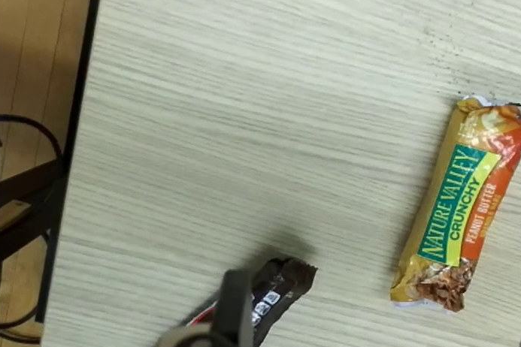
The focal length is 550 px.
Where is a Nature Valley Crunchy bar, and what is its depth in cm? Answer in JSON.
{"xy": [490, 125], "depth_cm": 29.1}
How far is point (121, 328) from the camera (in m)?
0.351
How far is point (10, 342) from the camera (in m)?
1.183
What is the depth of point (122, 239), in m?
0.334
